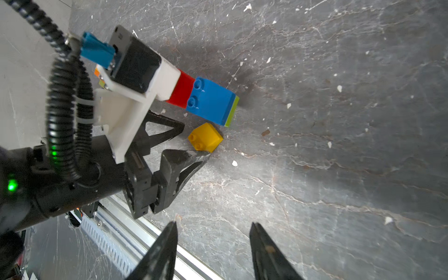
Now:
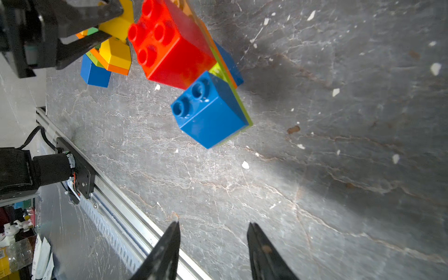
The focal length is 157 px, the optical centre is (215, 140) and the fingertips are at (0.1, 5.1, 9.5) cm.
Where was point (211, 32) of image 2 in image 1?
[205, 70]
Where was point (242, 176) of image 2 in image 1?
[232, 172]
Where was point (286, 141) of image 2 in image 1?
[262, 141]
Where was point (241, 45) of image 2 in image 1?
[226, 78]
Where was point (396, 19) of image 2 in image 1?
[315, 62]
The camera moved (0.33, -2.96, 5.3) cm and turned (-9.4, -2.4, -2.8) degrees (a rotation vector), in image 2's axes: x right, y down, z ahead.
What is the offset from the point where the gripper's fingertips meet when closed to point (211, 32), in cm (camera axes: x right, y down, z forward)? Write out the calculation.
In image 1: (205, 70)
Lens distortion: small
With the camera's turn undone = (205, 70) rotated by (9.4, 2.4, 2.8) degrees = (215, 36)
Shift in x = 215 - 211 = 4 px, too small to triangulate
Depth by eye ~ 17.7 cm
Right of the camera ~ -0.4 cm
Down from the camera ~ -11.4 cm
From the fingertips = (right, down, depth) - fingertips = (-0.4, -11.4, 17.7) - (0.1, 5.1, 9.5) = (-0.5, -16.5, 8.2) cm
Between the fingers? no
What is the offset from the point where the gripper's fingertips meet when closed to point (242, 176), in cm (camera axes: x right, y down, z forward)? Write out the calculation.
In image 1: (232, 172)
Lens distortion: small
With the camera's turn undone = (232, 172) rotated by (9.4, 2.4, 2.8) degrees = (237, 147)
Shift in y = 147 - 176 = -29 px
Pixels from centre = 147 - 140 = 7 px
Depth = (focal length * move down - pixels from centre * move ahead) / shift = (157 * (-2.96) - 7 * 5.3) / (-29) = (-464.72 - 37.1) / (-29) = -501.82 / (-29) = 17.3 cm
Right of the camera ~ 2.9 cm
Down from the camera ~ 3.7 cm
From the fingertips = (right, down, depth) - fingertips = (2.9, 3.7, 17.3) - (0.1, 5.1, 9.5) = (2.8, -1.4, 7.8) cm
Between the fingers? no
